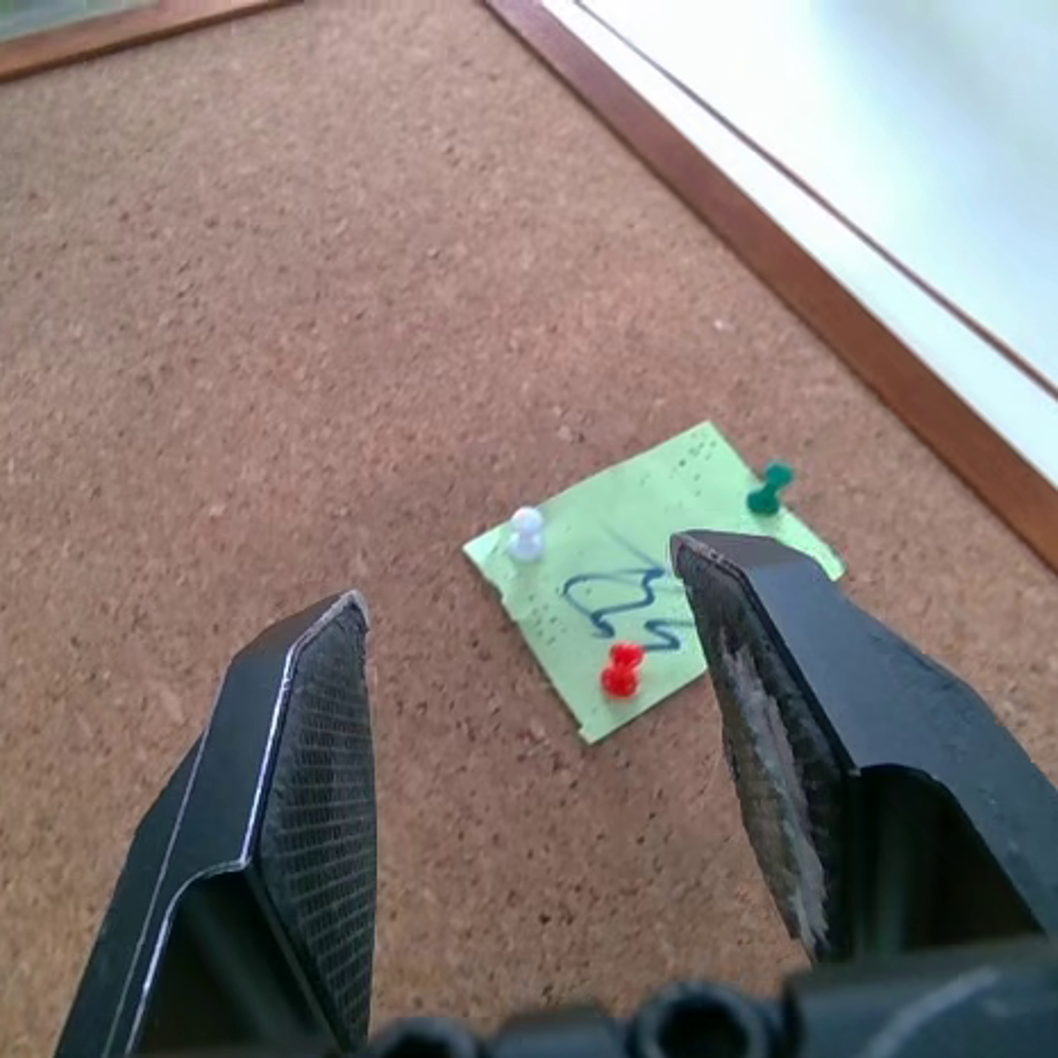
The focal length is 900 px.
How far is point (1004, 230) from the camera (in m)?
0.28
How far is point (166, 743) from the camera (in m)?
0.18
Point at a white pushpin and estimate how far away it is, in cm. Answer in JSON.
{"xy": [527, 532], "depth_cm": 20.3}
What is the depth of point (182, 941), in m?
0.06
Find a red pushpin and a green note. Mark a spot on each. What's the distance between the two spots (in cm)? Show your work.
Red pushpin: at (620, 677), depth ~ 18.9 cm
Green note: at (652, 575), depth ~ 20.4 cm
Offset across the image ~ 2.3 cm
Depth offset = 20.4 - 18.9 = 1.5 cm
Total distance = sqrt(offset across the image**2 + depth offset**2) = sqrt(2.3**2 + 1.5**2) = 2.7 cm
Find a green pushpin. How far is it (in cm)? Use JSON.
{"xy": [770, 489], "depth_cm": 21.3}
